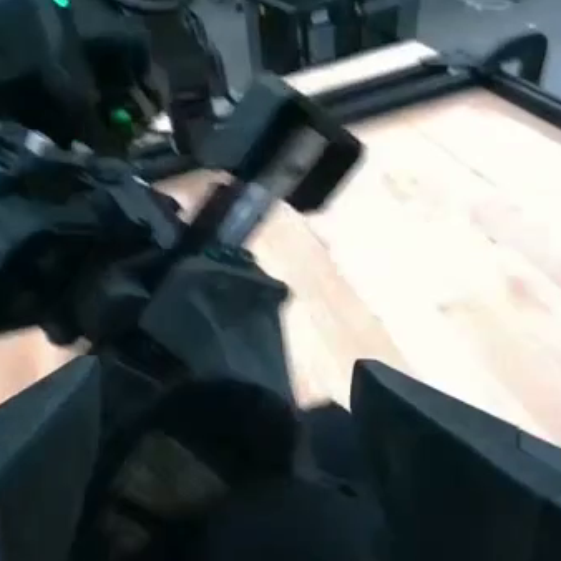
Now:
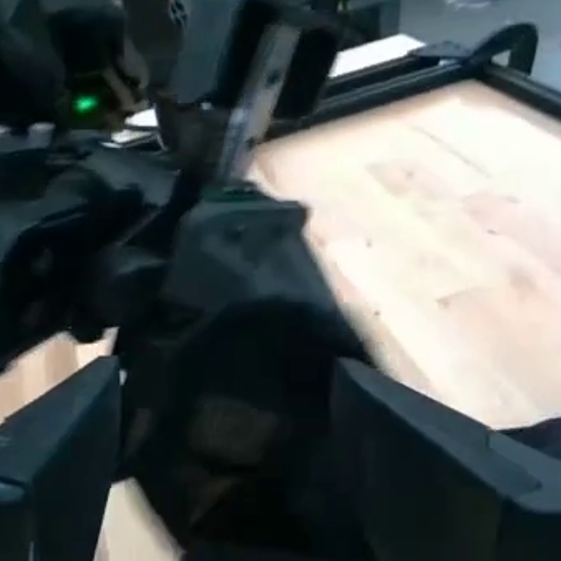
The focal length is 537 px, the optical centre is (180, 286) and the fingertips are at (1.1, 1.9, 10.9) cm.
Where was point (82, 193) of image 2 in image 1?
[99, 213]
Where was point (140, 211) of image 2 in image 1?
[145, 245]
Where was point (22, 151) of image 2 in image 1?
[59, 163]
